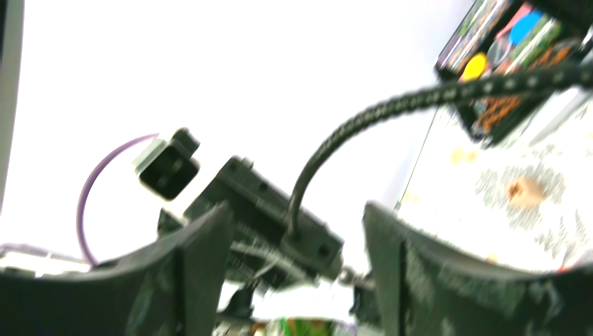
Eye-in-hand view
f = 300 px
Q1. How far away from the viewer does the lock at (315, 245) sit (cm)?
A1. About 17.6 cm

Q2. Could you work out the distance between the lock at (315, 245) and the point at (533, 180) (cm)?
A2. About 39.5 cm

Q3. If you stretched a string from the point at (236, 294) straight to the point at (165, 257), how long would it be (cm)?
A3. About 54.1 cm

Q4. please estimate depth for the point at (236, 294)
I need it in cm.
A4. About 57.2 cm

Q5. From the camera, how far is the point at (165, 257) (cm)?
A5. About 8.1 cm

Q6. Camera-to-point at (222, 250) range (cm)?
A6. About 12.6 cm

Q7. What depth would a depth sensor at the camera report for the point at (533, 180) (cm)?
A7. About 41.3 cm

